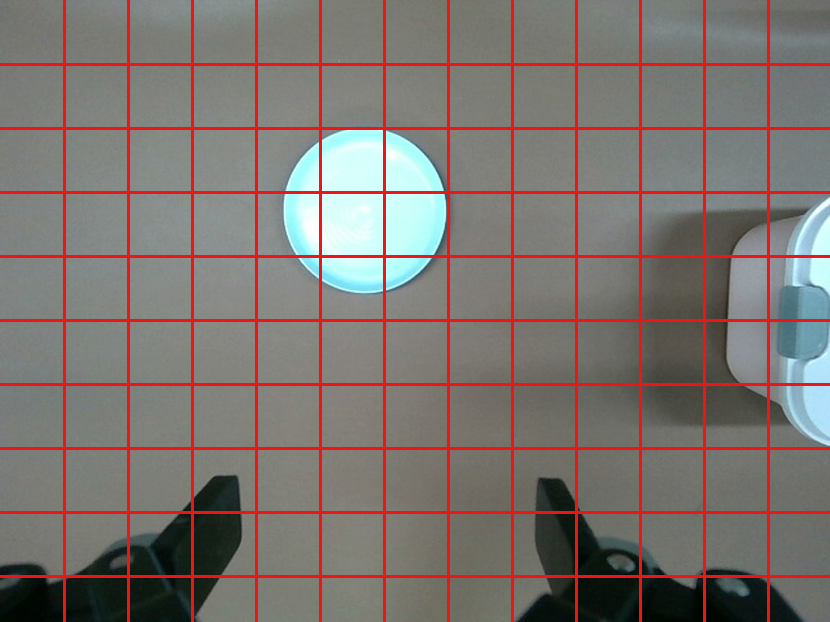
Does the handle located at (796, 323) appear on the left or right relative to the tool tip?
Right.

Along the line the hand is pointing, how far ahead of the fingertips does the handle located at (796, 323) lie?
281 millimetres.

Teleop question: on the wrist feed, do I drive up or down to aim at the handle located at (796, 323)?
Up.

